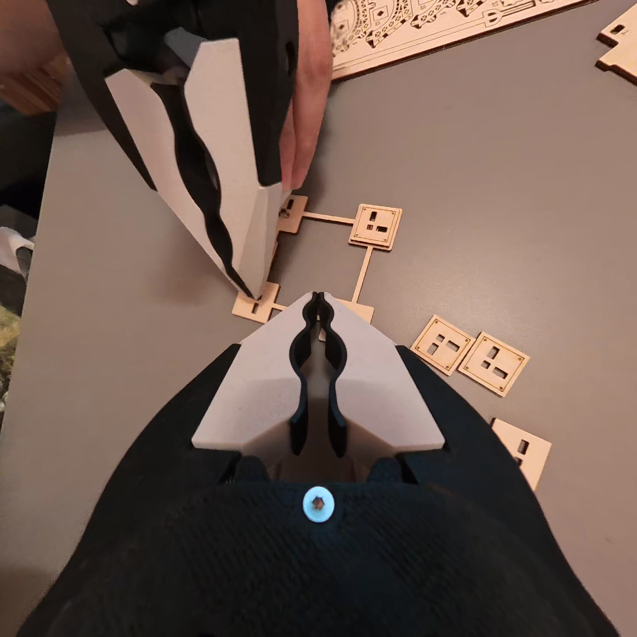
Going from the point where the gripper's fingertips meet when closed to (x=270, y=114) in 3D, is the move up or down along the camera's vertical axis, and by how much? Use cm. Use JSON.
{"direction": "up", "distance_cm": 5.3}

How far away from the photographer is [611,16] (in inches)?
5.67

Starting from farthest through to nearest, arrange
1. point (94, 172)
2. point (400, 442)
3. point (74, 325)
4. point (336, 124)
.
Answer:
point (94, 172) > point (74, 325) > point (336, 124) > point (400, 442)

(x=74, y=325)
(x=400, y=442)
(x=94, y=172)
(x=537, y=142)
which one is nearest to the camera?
(x=400, y=442)

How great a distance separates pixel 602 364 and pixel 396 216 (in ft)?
0.38

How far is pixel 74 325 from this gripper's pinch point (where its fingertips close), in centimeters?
19.3

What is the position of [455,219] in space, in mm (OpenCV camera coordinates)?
(75, -54, 146)

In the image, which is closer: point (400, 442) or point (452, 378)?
point (400, 442)

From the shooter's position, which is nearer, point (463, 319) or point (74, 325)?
point (463, 319)

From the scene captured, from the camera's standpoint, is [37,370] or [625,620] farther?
[37,370]

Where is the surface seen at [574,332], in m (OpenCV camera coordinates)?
(0.118, 0.006, 0.123)

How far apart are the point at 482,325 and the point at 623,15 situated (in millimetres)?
179

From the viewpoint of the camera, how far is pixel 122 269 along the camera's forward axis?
20.1cm

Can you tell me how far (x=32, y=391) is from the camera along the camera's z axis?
201 mm

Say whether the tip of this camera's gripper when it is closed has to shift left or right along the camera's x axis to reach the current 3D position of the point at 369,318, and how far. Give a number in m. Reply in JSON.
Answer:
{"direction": "right", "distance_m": 0.028}

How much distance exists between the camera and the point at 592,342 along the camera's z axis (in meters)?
0.12

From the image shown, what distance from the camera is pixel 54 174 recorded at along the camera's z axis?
0.24m

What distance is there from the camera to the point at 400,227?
153 mm

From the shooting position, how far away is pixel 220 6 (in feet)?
0.25

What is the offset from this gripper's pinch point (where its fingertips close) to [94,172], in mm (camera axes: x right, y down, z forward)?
(-193, -111, 77)

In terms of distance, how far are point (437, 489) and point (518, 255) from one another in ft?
0.42

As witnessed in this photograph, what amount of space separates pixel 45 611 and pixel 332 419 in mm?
60

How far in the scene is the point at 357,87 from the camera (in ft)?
0.58

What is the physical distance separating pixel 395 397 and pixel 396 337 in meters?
0.07

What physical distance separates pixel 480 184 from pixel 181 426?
0.18 m

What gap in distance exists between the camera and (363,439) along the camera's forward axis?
0.222 ft

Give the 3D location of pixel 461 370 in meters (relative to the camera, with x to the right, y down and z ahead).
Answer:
(0.070, 0.025, 0.130)
